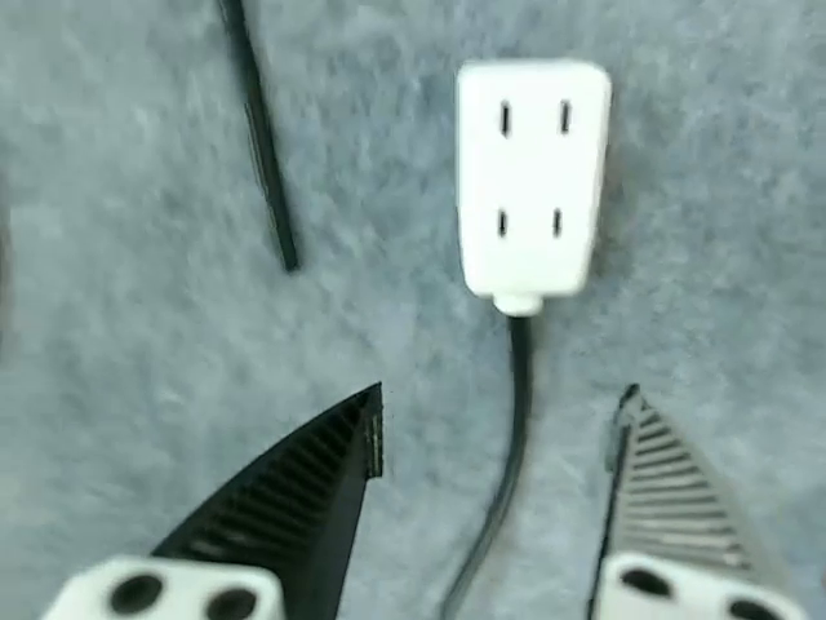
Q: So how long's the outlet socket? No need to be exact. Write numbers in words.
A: fifty-seven millimetres
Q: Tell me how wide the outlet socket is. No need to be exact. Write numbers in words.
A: thirty millimetres
